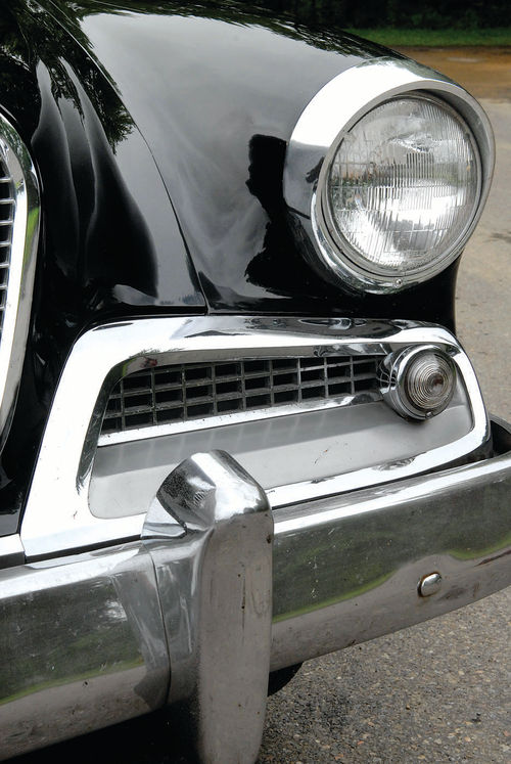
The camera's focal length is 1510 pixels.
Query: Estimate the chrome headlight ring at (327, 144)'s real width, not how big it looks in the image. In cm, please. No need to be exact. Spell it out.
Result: Twenty-two centimetres
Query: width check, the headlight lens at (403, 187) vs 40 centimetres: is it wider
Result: Nope
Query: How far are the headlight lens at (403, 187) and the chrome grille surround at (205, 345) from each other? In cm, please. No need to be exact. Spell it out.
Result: Twenty-five centimetres
